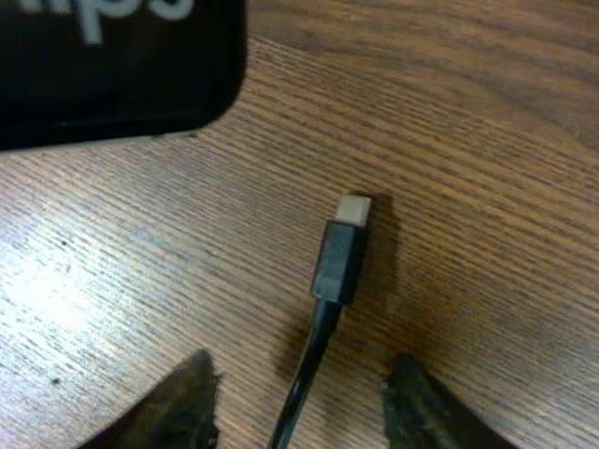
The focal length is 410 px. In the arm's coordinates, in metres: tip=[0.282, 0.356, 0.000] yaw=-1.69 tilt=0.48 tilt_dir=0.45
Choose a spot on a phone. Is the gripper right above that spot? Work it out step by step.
Phone: at (40, 72)
Spot straight below the gripper: (311, 360)
Error right in the picture ~ -0.004 m
Error up in the picture ~ 0.049 m
Picture right, in the arm's axes = (cos(yaw), sin(yaw)) = (cos(-1.69), sin(-1.69)) = (-0.119, -0.993)
Picture up, in the arm's axes = (-sin(yaw), cos(yaw)) = (0.993, -0.119)
Move = error right * picture right + error up * picture up = -0.004 * (-0.119, -0.993) + 0.049 * (0.993, -0.119) = (0.049, -0.002) m
Goal = tip + move = (0.282, 0.356) + (0.049, -0.002) = (0.331, 0.354) m
Length of the move = sqrt(0.049**2 + (-0.002)**2) = 0.049 m
Lined up (within 0.02 m)? 0.049 >= 0.02, so no
